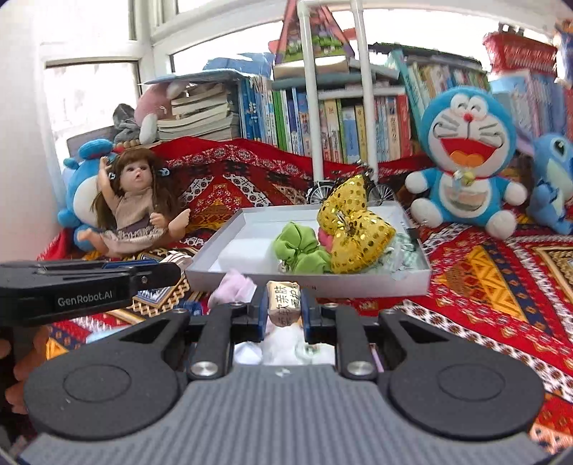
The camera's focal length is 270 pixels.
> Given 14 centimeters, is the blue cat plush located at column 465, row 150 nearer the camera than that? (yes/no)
No.
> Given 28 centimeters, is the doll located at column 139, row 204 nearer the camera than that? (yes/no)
No.
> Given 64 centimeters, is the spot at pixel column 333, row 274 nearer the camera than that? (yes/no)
Yes.
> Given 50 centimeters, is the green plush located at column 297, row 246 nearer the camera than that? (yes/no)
Yes.
